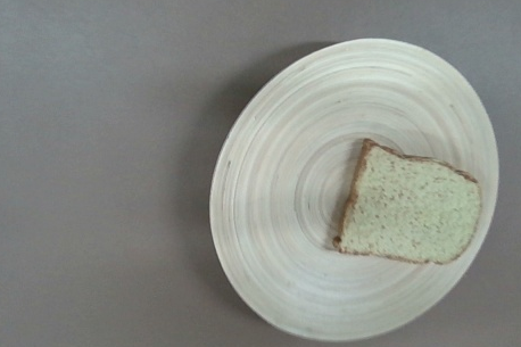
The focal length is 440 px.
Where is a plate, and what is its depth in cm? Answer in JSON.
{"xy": [283, 170], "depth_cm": 42.5}
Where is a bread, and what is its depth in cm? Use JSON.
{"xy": [413, 206], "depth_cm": 45.8}
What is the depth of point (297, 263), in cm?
45.8
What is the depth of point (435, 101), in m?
0.435
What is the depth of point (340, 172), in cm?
45.1
